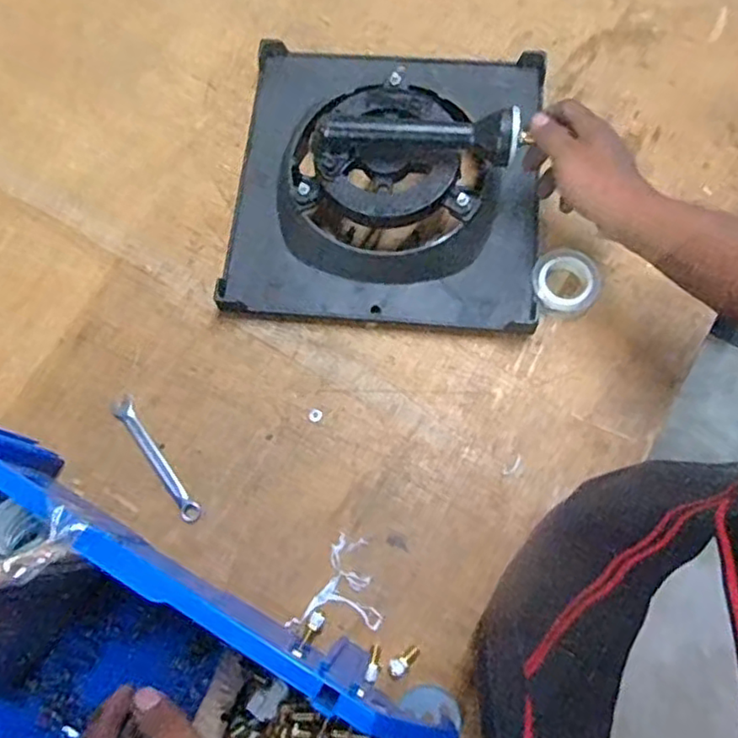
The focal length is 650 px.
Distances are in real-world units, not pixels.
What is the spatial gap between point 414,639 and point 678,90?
605mm

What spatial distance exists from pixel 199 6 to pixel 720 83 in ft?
1.872

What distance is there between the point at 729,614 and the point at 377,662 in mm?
344

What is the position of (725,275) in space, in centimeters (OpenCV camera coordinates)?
(25.6, -6.7, 46.5)

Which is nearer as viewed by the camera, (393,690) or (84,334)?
(393,690)

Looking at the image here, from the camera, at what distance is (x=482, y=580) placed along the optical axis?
0.549m

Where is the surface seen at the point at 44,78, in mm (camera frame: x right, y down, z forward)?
(-359, -320, 716)

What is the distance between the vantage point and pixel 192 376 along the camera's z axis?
611 millimetres

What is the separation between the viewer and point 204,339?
621 millimetres

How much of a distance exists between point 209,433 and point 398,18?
0.502 m

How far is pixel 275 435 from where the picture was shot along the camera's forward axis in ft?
1.954

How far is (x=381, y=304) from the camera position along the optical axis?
0.611 meters

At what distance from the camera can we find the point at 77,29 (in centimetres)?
73.1

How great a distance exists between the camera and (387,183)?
59.4 cm

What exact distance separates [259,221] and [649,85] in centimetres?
43.2

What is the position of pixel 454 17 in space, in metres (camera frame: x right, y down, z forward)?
(0.095, -0.389, 0.718)

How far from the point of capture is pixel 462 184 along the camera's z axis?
636mm

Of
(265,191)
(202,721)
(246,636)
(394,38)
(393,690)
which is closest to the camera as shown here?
(246,636)

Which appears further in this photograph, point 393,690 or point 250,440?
point 250,440

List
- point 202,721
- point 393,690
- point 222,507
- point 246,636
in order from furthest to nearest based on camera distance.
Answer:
point 222,507
point 393,690
point 202,721
point 246,636

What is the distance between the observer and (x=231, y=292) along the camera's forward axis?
602mm

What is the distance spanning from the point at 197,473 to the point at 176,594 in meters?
0.196

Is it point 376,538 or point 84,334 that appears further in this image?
point 84,334
